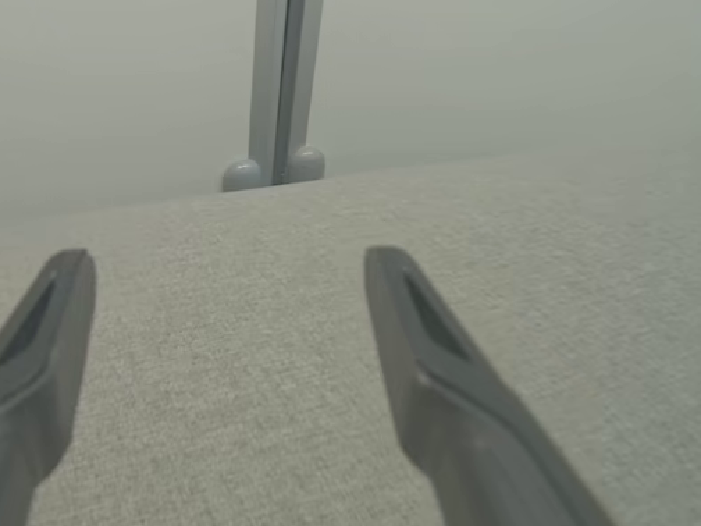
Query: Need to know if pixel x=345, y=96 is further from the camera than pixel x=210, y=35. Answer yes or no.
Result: Yes.
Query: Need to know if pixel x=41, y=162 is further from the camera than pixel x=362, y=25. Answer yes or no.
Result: No.
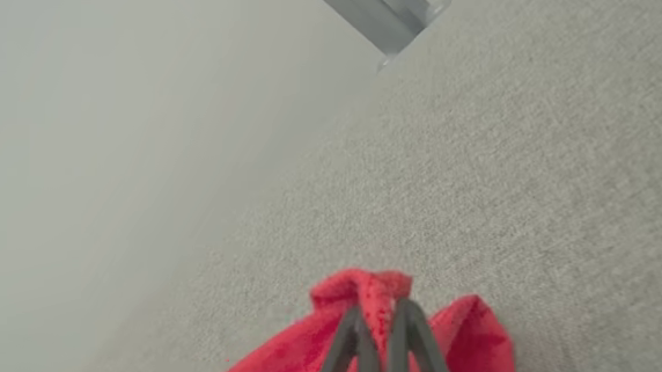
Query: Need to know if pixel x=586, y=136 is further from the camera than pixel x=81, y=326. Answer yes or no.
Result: No.
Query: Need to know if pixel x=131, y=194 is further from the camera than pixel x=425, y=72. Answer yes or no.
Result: Yes.
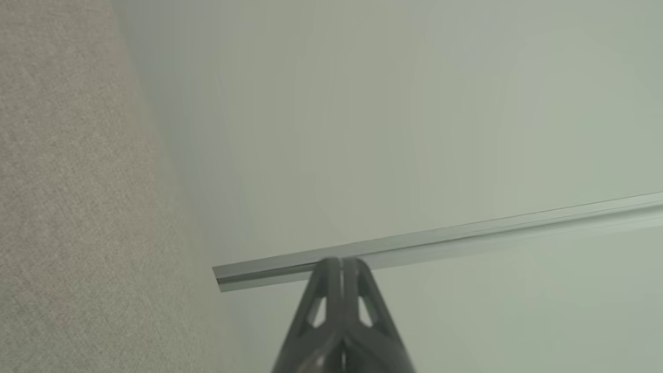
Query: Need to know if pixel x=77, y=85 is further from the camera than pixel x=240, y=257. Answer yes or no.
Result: No.
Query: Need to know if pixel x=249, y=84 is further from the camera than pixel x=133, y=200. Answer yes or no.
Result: Yes.
